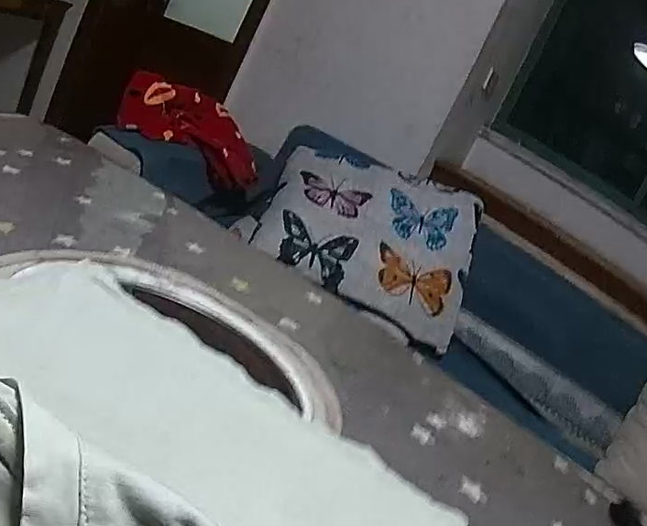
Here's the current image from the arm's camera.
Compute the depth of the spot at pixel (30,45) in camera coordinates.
approximately 2929 millimetres
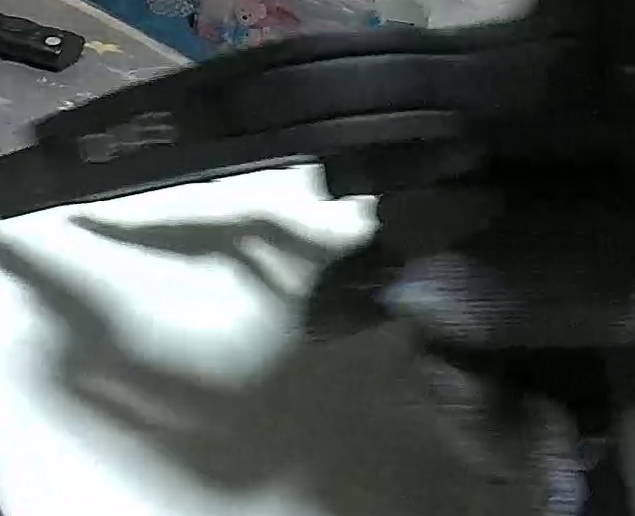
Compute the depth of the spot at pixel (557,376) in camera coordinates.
approximately 148 millimetres
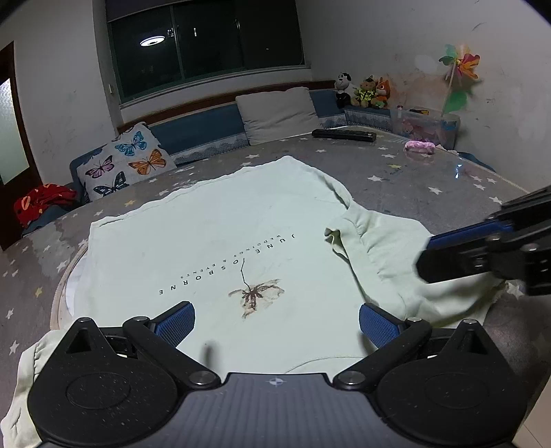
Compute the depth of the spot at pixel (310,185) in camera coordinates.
approximately 361 millimetres
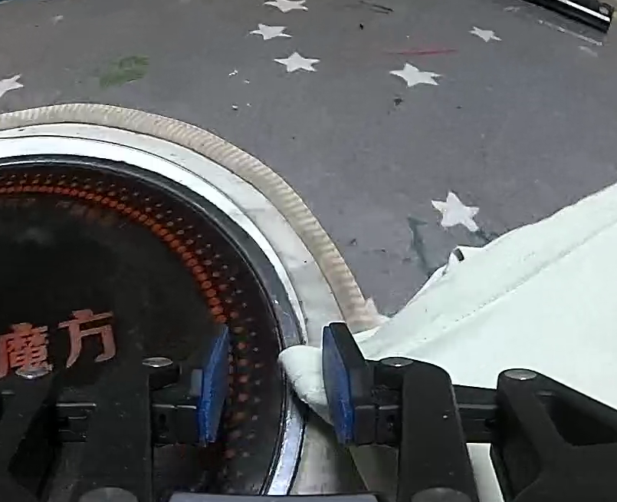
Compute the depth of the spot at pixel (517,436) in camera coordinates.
approximately 84 millimetres
